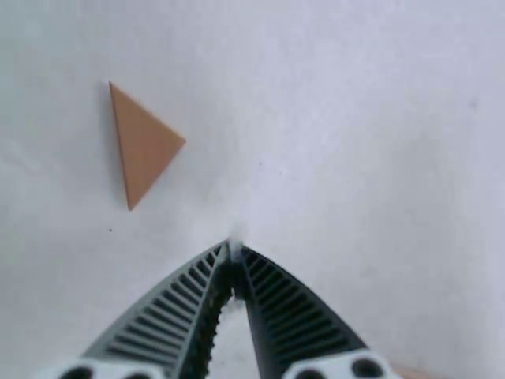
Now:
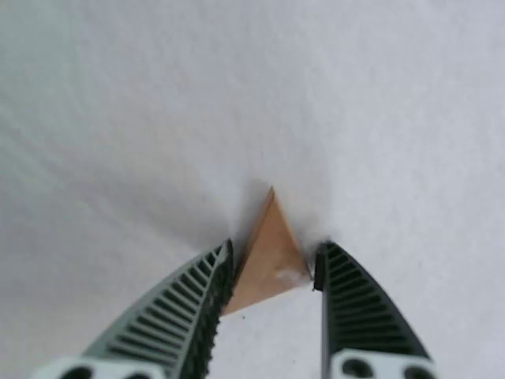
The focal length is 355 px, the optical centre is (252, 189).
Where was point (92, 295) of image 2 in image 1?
out of view
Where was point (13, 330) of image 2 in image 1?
out of view
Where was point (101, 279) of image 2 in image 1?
out of view
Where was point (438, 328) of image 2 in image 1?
[284, 225]
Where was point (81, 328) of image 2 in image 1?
out of view
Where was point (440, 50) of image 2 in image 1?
out of view
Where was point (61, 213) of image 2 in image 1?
out of view
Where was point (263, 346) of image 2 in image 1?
[133, 258]
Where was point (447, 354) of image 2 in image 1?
[300, 252]
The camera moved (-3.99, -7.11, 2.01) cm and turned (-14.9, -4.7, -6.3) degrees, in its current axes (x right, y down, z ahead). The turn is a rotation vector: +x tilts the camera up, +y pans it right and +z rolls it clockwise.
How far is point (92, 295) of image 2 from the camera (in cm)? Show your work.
Match in image 1: out of view, so can't triangulate
Depth ~ 11.9 cm
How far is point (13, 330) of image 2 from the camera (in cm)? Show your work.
Match in image 1: out of view, so can't triangulate
Depth ~ 12.3 cm
